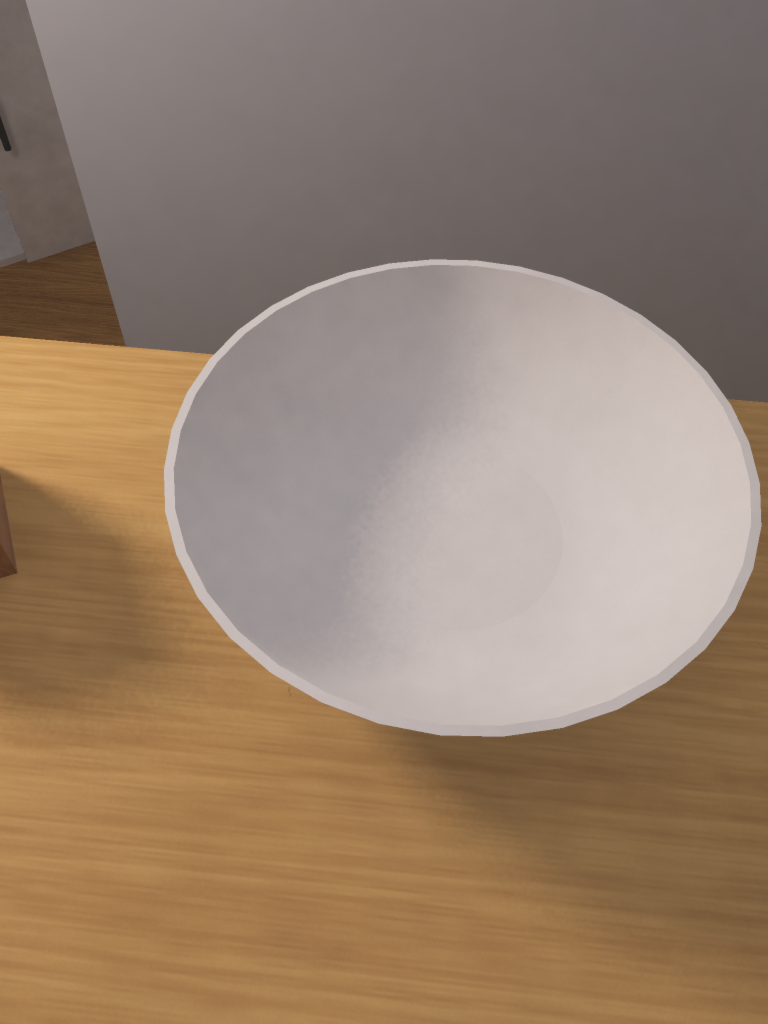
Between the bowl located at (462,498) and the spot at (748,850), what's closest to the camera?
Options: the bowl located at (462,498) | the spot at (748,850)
the spot at (748,850)
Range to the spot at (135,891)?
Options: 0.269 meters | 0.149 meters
0.269 meters
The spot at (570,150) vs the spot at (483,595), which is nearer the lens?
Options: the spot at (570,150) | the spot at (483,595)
the spot at (483,595)
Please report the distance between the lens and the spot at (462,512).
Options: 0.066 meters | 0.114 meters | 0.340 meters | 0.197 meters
0.340 meters
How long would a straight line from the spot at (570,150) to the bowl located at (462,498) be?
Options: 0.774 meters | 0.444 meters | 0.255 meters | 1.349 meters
0.444 meters
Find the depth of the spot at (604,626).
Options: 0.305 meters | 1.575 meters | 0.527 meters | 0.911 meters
0.305 meters
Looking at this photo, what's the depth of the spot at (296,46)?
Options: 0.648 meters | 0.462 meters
0.648 meters
